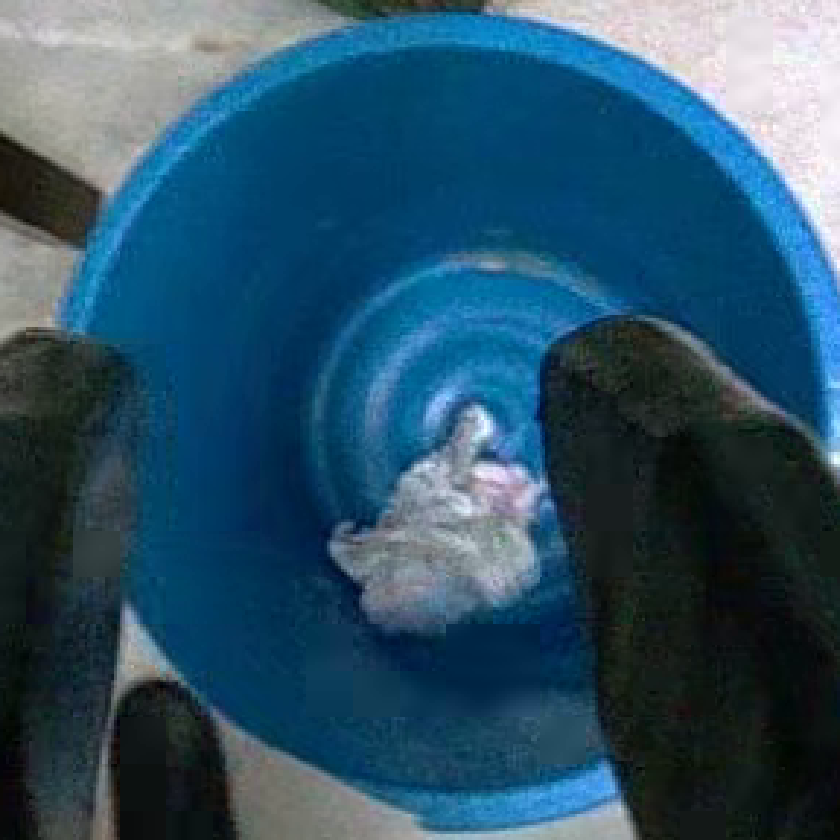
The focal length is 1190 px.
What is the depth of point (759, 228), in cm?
36.1
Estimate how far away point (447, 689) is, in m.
0.48
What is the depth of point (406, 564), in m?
0.57
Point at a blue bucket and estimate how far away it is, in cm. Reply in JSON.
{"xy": [354, 252], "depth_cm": 57.2}
